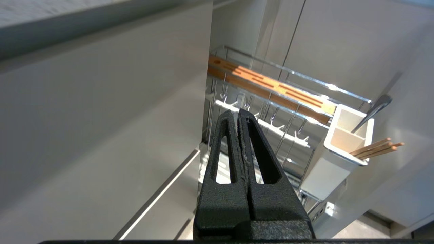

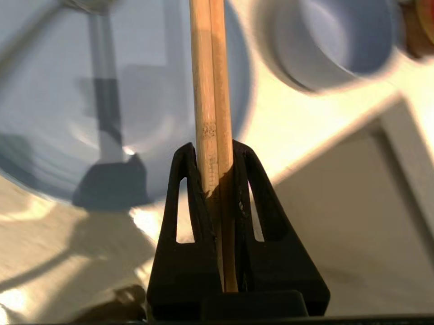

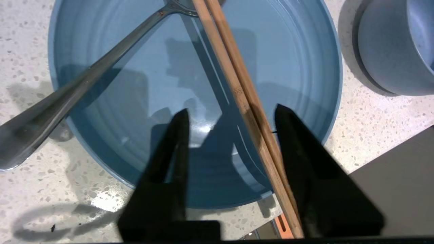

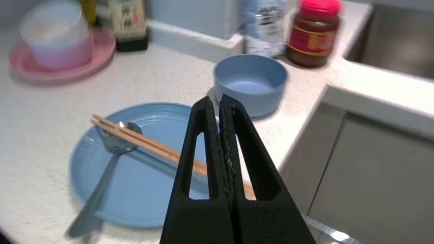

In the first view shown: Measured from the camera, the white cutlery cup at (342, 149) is 441 mm away.
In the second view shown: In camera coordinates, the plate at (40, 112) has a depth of 185 mm.
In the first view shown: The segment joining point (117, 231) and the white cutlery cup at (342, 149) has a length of 455 mm.
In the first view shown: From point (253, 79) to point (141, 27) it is 362 mm.
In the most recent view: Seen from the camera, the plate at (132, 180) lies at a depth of 356 mm.
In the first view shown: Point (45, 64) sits 170 mm from the camera.
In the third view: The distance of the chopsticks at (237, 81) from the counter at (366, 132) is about 161 mm.
